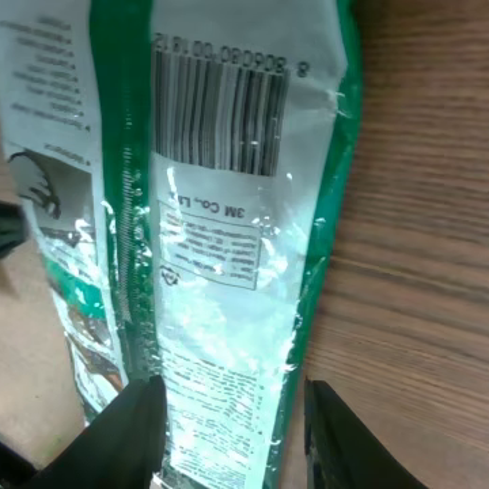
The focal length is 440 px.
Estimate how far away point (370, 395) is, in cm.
15.3
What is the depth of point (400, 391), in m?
0.145
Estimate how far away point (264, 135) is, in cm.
10.9
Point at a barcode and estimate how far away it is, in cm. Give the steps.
Position in the image: (216, 101)
Endpoints: (206, 166), (221, 64)
Size in the image = √((221 − 206)² + (166 − 64)²) = 103 px
Physical size ≈ 2.6 cm
Depth = focal length × physical size ÷ size in the image = 440 × 2.6 ÷ 103 = 11.1 cm
